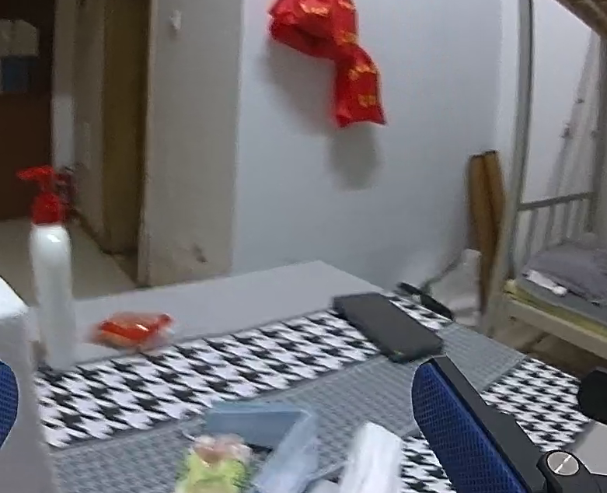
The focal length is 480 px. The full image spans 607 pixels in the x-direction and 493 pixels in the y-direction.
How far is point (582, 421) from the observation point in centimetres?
41.1

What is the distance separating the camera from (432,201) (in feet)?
7.276

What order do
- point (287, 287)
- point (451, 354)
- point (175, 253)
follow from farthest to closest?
point (175, 253), point (287, 287), point (451, 354)

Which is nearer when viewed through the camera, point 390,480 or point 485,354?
point 390,480

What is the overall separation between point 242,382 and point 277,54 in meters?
1.295

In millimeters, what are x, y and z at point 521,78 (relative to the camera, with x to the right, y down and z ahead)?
(707, -505, 1331)

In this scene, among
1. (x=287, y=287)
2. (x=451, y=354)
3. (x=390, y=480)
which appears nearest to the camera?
(x=390, y=480)

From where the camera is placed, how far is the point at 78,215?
347.4cm

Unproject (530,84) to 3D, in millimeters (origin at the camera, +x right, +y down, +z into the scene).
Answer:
(735, -486, 1329)

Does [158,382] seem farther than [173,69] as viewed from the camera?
No

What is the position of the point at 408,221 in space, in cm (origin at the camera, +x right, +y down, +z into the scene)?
(47.9, -11.0, 214.3)

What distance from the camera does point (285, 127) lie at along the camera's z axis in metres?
1.599

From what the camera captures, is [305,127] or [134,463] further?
[305,127]

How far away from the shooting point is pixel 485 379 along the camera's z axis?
49.5 cm

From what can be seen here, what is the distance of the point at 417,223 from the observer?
7.177 ft

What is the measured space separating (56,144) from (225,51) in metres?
2.638

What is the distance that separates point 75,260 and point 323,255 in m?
1.741

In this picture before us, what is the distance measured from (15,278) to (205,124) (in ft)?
5.202

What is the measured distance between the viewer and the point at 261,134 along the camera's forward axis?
5.074 feet

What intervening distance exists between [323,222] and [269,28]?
2.427 feet

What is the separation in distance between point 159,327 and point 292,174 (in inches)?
48.14

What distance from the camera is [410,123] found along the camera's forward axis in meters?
1.990

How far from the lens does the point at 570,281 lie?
150.7 cm
